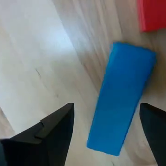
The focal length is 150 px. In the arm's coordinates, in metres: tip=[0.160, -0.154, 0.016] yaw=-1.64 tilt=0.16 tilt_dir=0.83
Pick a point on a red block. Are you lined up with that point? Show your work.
Red block: at (165, 14)
Where the gripper would land: (106, 106)
Gap right in the image ≈ 0.034 m
Gap up in the image ≈ 0.064 m
Image right, in the arm's axes = (cos(yaw), sin(yaw)) = (cos(-1.64), sin(-1.64)) = (-0.069, -0.998)
Image up, in the arm's axes = (-sin(yaw), cos(yaw)) = (0.998, -0.069)
Move = gap right × image right + gap up × image up = 0.034 × (-0.069, -0.998) + 0.064 × (0.998, -0.069) = (0.062, -0.038) m
Target = tip + move = (0.160, -0.154) + (0.062, -0.038) = (0.222, -0.192) m
Distance to move = √(0.062² + (-0.038)²) = 0.073 m
Lined up (within 0.02 m)? 0.073 ≥ 0.02, so no
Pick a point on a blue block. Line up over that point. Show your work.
Blue block: at (120, 97)
Where the gripper would land: (106, 106)
Gap right in the image ≈ 0.010 m
Gap up in the image ≈ 0.009 m
Image right, in the arm's axes = (cos(yaw), sin(yaw)) = (cos(-1.64), sin(-1.64)) = (-0.069, -0.998)
Image up, in the arm's axes = (-sin(yaw), cos(yaw)) = (0.998, -0.069)
Move = gap right × image right + gap up × image up = 0.010 × (-0.069, -0.998) + 0.009 × (0.998, -0.069) = (0.008, -0.011) m
Target = tip + move = (0.160, -0.154) + (0.008, -0.011) = (0.168, -0.165) m
Distance to move = √(0.008² + (-0.011)²) = 0.014 m
Already lined up (within 0.02 m)? 0.014 < 0.02, so yes
